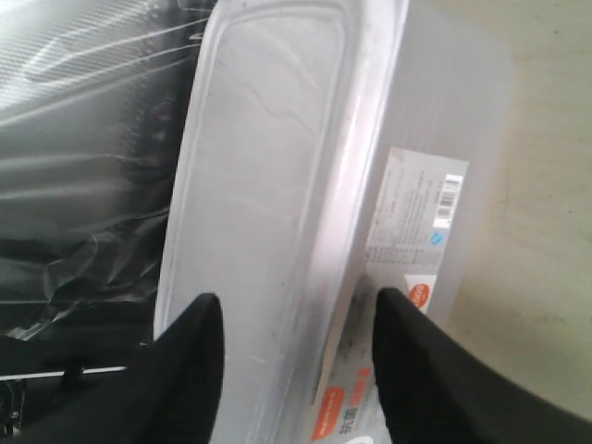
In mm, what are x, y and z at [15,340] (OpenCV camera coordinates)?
(-143, 71, 235)

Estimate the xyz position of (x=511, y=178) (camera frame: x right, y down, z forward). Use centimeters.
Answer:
(6.6, -0.7, 13.9)

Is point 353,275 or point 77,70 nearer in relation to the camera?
point 353,275

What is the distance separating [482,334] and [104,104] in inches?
7.60

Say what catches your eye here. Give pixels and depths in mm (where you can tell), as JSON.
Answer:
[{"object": "container", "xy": [268, 203], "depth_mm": 147}, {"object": "red-and-white label", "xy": [415, 222]}]

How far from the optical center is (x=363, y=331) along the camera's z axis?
119mm

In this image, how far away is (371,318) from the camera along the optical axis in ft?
0.38

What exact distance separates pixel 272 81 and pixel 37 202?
142mm

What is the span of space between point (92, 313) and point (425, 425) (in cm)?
22.2

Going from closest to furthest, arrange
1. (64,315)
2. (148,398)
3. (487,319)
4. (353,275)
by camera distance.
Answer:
(148,398)
(353,275)
(487,319)
(64,315)

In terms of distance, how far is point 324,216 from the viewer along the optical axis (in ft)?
0.39

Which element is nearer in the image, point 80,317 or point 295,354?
point 295,354

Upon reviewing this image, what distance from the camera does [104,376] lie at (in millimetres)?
260

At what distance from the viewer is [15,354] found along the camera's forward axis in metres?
0.24

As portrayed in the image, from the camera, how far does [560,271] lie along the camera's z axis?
0.410 feet

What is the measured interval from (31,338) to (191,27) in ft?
0.59

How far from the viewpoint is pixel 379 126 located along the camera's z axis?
4.20 inches

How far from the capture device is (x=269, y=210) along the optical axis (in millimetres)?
146
